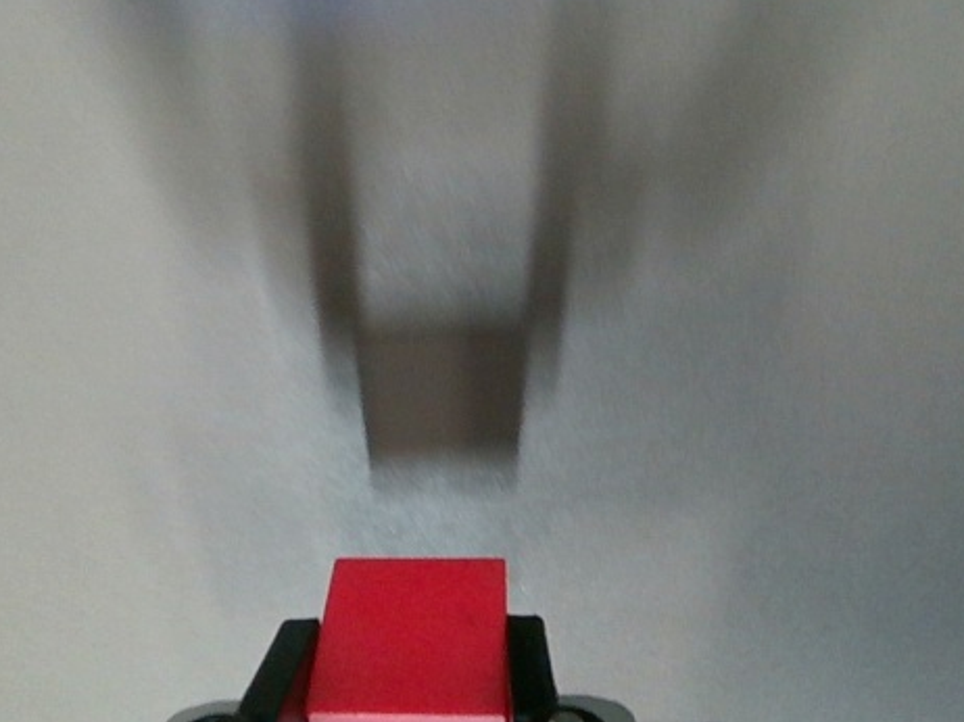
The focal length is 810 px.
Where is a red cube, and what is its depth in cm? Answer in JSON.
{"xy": [410, 679], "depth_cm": 13.8}
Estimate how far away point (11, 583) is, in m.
0.226
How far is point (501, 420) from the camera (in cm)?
19.3
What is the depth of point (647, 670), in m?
0.248
